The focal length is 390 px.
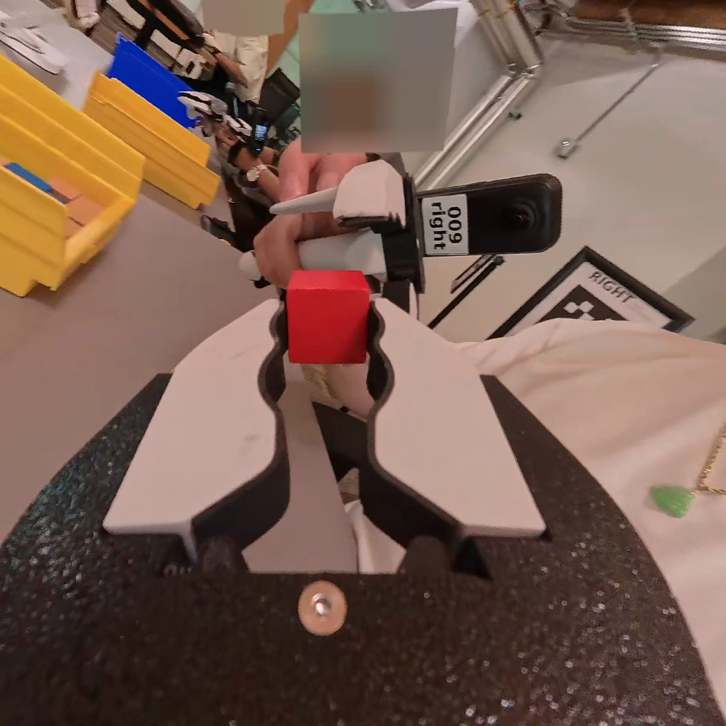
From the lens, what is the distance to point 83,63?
1021 millimetres

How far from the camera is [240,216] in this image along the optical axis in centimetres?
117.5

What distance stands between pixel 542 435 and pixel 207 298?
51.2 centimetres

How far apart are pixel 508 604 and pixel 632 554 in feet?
0.080

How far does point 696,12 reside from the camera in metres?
2.553

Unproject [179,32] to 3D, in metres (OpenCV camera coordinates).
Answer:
(-1.074, -1.922, 2.046)

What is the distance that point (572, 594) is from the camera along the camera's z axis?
6.0 cm

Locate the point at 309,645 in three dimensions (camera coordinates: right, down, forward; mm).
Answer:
(-7, 32, 48)

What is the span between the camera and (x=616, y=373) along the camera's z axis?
0.372 m

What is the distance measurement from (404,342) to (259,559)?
28.0 centimetres

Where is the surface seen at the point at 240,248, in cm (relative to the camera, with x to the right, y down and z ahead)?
(-31.1, -29.0, 93.1)

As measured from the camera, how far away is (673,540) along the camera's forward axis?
11.45 inches

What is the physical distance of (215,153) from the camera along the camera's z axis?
1410mm

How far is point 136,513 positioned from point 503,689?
0.055 metres

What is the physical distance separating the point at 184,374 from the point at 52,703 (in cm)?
5.9

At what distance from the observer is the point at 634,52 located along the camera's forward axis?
301.5cm

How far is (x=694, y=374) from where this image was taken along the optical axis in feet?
1.163
